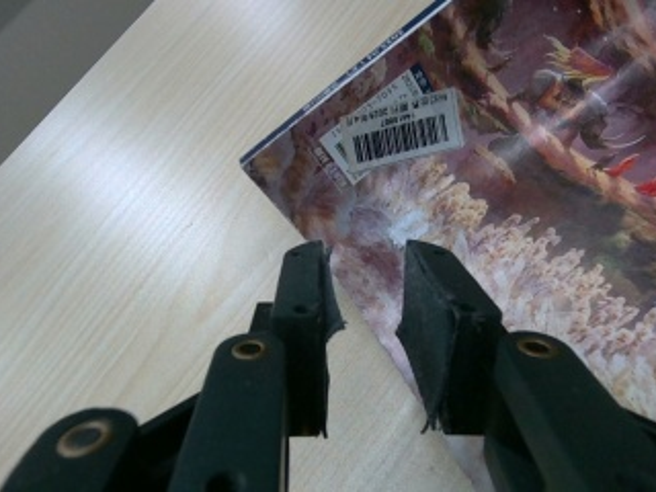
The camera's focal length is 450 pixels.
real distance the point at (556,322) to the cover seen at (562,206) = 38 millimetres
the cover seen at (562,206) distance from lens = 139 millimetres
nearest to cam (the point at (609,234)|the point at (386,288)) = the point at (609,234)
